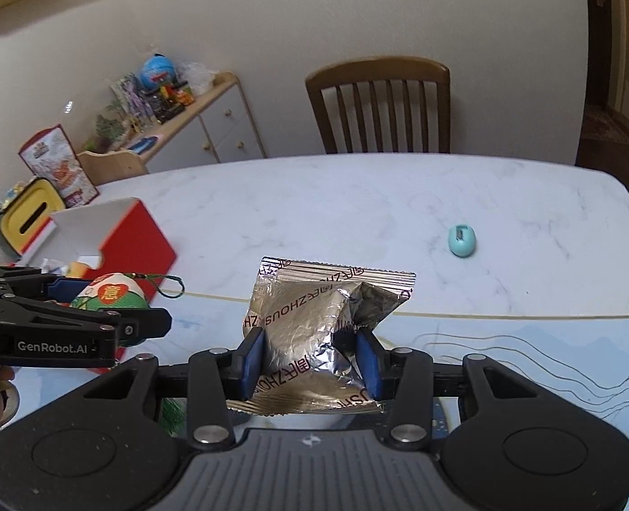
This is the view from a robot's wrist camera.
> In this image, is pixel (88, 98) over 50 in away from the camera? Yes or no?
no
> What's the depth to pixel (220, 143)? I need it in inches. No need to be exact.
41 in
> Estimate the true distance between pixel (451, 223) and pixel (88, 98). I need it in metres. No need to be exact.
1.04 m
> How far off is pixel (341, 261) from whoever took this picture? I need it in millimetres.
382 mm
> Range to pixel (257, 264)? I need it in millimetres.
411 mm
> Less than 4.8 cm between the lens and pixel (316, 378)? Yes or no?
no
